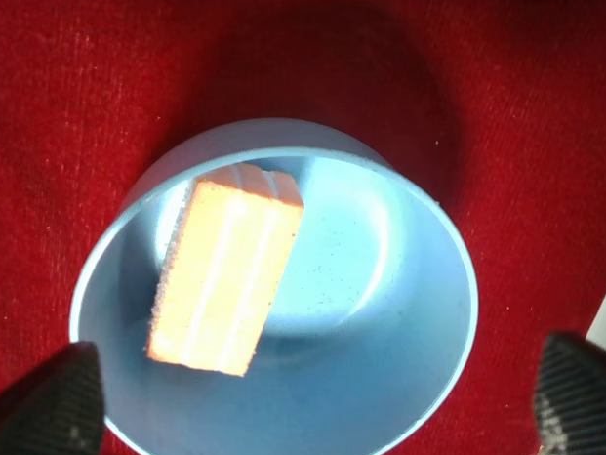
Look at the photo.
1. Is it the bowl near (446, 286) or point (192, 162) that's closer to the camera?
Point (192, 162) is closer.
2. From this vantage point, how far off is point (170, 299)?
About 18.4 centimeters from the camera.
3. What depth would a depth sensor at the camera report for the block near (226, 270)?
18.2 centimeters from the camera.
4. Estimate the true distance between the bowl near (446, 286) and the block near (226, 270).
My estimate is 6.9 centimeters.
5. Depth of point (581, 60) from the viewer?
Its depth is about 20.8 centimeters.
6. Tell me the distance between point (192, 162) and point (12, 335).
That's roughly 11.8 centimeters.
7. closer one? point (12, 335) / point (268, 271)
It's point (268, 271).
8. Distance of point (432, 196) from camera < 10 centimeters?
No
